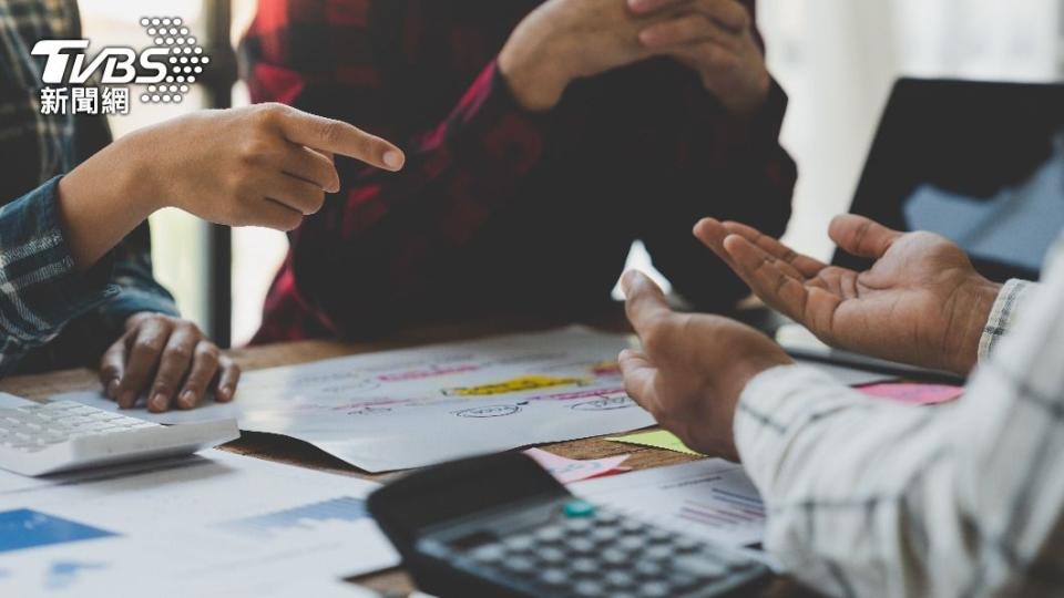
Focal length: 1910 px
Determine whether the pink sticky note at (913, 392) or the spot at (579, 202) is closer to the camera.
Answer:
pink sticky note at (913, 392)
Determine the distance from the white paper document at (440, 398) to the pink sticky note at (913, 392). Answer in m.
Answer:
0.34
Calculate the distance from the spot at (573, 58) to the spot at (524, 124). Answer in m.
Answer:
0.07
Now find how far the green sticky note at (656, 441) is from the spot at (461, 37). Answer in m.
Answer:
0.70
Need the farther of the white paper document at (440, 398) and the spot at (461, 37) from the camera.
Answer:
spot at (461, 37)
